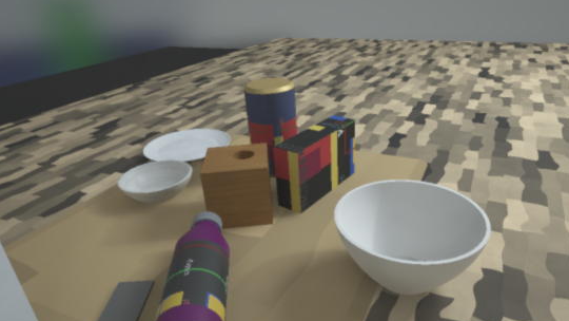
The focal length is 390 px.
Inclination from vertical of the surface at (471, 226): 22°
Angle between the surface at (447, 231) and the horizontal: 58°
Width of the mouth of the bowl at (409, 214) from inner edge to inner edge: 118 mm
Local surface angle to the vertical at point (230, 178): 0°
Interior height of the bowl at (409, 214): 61 mm
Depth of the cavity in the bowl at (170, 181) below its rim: 22 mm
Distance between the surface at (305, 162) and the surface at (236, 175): 77 mm
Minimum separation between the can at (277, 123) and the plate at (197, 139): 68 mm
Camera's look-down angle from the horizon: 25°
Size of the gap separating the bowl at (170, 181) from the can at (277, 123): 82 mm
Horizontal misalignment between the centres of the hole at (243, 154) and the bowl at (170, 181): 132 mm
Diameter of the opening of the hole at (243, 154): 25 mm
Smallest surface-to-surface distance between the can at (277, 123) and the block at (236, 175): 42 mm
